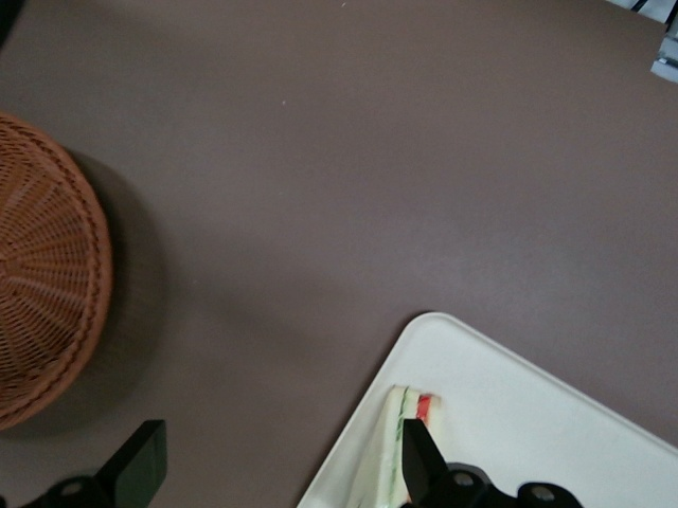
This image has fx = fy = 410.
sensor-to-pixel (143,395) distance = 15.9 inches
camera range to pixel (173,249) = 15.9 inches
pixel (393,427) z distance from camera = 14.5 inches
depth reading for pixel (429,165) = 15.6 inches
